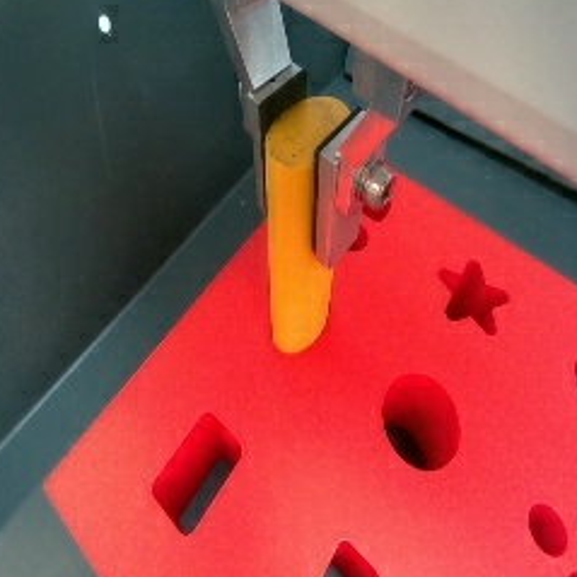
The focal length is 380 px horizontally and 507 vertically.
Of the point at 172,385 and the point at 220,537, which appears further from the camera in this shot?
the point at 172,385

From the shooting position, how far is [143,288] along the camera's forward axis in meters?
0.263

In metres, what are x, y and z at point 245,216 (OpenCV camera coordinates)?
(-0.034, -0.043, 0.296)

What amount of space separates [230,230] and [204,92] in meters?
0.076

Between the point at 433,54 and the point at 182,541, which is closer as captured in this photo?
the point at 433,54

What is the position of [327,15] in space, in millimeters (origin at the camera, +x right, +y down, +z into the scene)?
(8, -45, 82)

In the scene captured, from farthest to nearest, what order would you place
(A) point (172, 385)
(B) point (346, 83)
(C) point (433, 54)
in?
(B) point (346, 83), (A) point (172, 385), (C) point (433, 54)

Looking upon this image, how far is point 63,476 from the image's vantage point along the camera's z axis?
15.8 centimetres

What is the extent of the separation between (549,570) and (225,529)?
0.416 ft

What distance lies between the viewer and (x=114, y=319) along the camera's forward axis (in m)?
0.251

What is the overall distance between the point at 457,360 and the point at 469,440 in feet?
0.099

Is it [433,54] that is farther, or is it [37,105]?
[37,105]

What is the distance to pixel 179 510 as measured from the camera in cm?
19.2

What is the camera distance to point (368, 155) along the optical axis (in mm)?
108

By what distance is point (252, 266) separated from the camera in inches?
8.32

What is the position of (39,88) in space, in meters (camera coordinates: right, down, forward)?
(-0.127, -0.077, 0.190)

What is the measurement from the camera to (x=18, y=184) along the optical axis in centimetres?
19.2

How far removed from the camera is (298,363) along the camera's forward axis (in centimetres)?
18.4

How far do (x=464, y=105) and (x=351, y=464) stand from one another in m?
0.123

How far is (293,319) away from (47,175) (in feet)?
0.486

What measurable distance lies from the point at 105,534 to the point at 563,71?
0.583 ft

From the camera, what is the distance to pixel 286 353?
18.6 cm

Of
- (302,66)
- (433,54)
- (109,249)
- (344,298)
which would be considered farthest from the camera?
(302,66)
